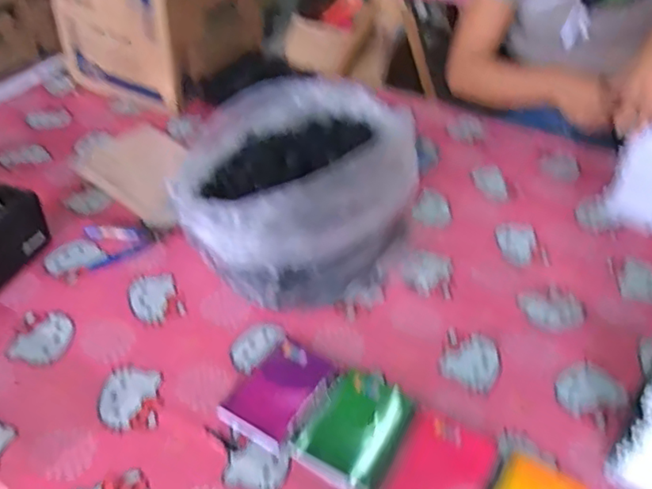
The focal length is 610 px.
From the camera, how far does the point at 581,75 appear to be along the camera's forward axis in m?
1.18

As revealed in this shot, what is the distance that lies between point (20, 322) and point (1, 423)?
15.7 centimetres

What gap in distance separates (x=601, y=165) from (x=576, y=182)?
7.0 centimetres

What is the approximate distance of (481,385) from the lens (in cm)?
75.5

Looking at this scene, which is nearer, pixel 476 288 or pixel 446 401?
pixel 446 401

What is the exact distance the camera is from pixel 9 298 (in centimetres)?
81.6

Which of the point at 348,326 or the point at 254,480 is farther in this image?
the point at 348,326

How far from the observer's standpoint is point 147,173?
44.42 inches

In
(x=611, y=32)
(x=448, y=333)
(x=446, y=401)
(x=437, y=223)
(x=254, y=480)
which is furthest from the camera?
(x=611, y=32)

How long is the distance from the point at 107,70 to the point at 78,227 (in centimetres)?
44.5

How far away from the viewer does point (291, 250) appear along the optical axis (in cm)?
80.3

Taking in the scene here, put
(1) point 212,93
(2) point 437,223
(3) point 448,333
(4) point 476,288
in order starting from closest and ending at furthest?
(3) point 448,333 < (4) point 476,288 < (2) point 437,223 < (1) point 212,93

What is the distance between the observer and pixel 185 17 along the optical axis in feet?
3.68

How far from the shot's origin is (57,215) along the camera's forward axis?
0.94 metres

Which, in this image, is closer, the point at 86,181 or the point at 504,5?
the point at 86,181

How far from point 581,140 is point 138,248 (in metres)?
0.84

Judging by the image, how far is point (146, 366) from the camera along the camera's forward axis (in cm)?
74.1

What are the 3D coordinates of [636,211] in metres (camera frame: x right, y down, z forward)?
(0.503, -0.054, 1.016)

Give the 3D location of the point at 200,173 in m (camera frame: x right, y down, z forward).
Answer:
(-0.185, -0.104, 0.899)

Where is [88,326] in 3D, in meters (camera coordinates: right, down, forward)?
(-0.306, 0.106, 0.782)

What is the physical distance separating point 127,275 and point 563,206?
71.6 cm

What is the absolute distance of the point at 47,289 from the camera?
32.84 inches

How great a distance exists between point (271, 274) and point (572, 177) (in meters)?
0.61
